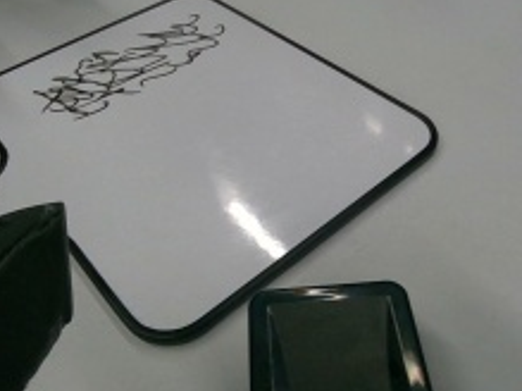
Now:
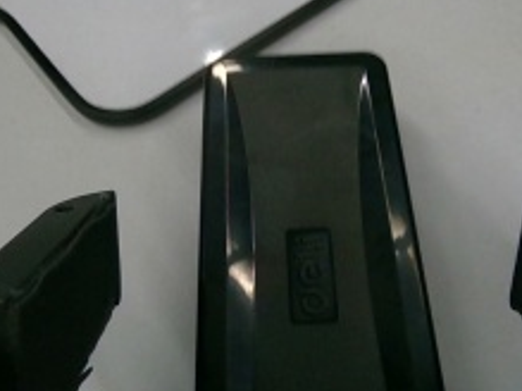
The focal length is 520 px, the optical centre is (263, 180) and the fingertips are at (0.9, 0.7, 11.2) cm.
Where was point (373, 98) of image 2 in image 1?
[398, 325]
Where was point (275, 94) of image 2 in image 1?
[311, 325]
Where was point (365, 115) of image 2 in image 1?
[393, 343]
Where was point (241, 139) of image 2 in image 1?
[285, 373]
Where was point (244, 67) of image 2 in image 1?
[282, 298]
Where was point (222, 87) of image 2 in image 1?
[266, 318]
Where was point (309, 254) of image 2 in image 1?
out of view
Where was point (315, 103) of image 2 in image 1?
[347, 334]
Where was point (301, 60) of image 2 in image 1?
[332, 289]
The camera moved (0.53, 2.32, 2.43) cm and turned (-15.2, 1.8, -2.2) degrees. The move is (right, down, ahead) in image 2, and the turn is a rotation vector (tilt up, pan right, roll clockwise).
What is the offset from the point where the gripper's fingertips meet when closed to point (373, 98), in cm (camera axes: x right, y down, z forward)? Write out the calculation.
Match in image 1: (398, 325)
Lens distortion: small
Corrected for the turn = (398, 325) rotated by (15.2, -1.8, 2.2) degrees = (373, 187)
Parallax in y = 187 - 98 = 89 px
Pixels from centre = 187 - 180 = 7 px
Depth = (focal length × move down - pixels from centre × move ahead) / parallax = (520 × 2.32 - 7 × 2.43) / 89 = (1206.4 - 17.01) / 89 = 1189.39 / 89 = 13.4 cm
Right of the camera = (x - centre x) × depth / focal length = (373 - 263) × 13.4 / 520 = 2.8 cm
Down from the camera = (y - centre y) × depth / focal length = (98 - 180) × 13.4 / 520 = -2.1 cm
From the fingertips = (right, down, depth) - fingertips = (2.8, -2.1, 13.4) - (0.9, 0.7, 11.2) = (1.9, -2.8, 2.2) cm
Is that point where the fingertips would close? no
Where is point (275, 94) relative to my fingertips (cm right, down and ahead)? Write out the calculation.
Match in image 1: (311, 325)
Lens distortion: small
Corrected for the turn = (311, 325) rotated by (15.2, -1.8, 2.2) degrees = (290, 185)
Parallax in y = 185 - 94 = 91 px
Pixels from centre = 185 - 180 = 5 px
Depth = (focal length × move down - pixels from centre × move ahead) / parallax = (520 × 2.32 - 5 × 2.43) / 91 = (1206.4 - 12.15) / 91 = 1194.25 / 91 = 13.1 cm
Right of the camera = (x - centre x) × depth / focal length = (275 - 263) × 13.1 / 520 = 0.3 cm
Down from the camera = (y - centre y) × depth / focal length = (94 - 180) × 13.1 / 520 = -2.2 cm
From the fingertips = (right, down, depth) - fingertips = (0.3, -2.2, 13.1) - (0.9, 0.7, 11.2) = (-0.6, -2.9, 1.9) cm
Is that point where the fingertips would close? no
